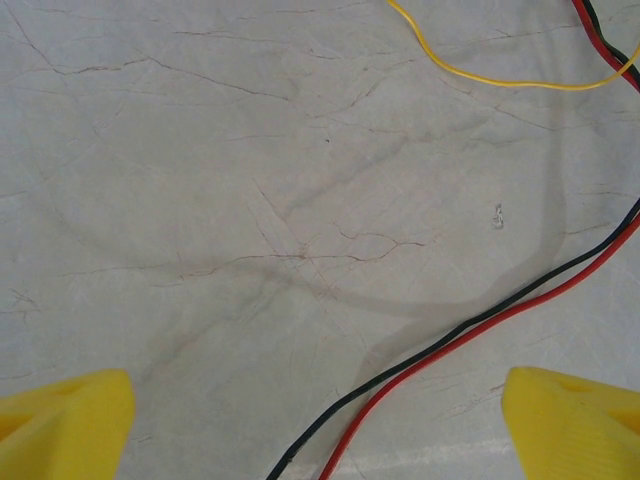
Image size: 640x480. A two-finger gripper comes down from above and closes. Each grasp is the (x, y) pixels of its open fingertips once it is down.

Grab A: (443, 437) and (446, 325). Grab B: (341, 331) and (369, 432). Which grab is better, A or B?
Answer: B

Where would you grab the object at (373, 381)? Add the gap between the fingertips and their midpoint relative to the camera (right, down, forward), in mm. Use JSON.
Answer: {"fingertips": [[358, 343], [378, 410]], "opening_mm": 26, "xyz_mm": [21, 52, 150]}

